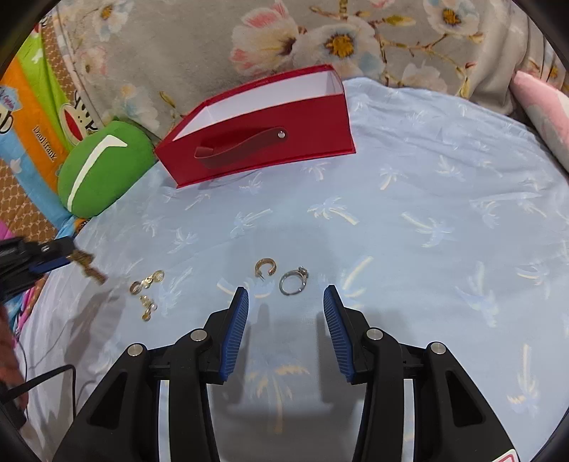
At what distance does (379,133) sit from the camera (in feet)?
1.028

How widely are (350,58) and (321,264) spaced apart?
0.495 m

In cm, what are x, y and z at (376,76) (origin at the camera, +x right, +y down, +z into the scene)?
(22.2, -40.1, 40.0)

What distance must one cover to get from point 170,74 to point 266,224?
1.769 feet

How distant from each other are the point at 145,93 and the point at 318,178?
58.6 cm

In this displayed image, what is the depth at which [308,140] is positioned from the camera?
289mm

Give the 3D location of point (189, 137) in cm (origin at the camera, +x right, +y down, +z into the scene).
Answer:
(-15.0, -15.8, 29.3)

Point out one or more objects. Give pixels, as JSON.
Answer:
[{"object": "black cable", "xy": [42, 380]}, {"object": "gold hoop earring", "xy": [265, 268]}, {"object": "silver ring", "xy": [293, 281]}, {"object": "watch", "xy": [86, 264]}]

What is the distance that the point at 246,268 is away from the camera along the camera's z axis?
0.622ft

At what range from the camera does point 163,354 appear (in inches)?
2.76

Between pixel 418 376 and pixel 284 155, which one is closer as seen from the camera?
pixel 418 376

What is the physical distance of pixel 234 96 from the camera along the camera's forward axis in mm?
443

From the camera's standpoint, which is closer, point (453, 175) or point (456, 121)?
point (453, 175)

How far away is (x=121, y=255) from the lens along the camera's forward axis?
0.876 ft

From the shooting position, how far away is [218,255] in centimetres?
21.1

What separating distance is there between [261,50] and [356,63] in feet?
0.733

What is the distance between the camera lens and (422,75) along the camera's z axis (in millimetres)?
353

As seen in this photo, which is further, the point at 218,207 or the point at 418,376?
the point at 218,207
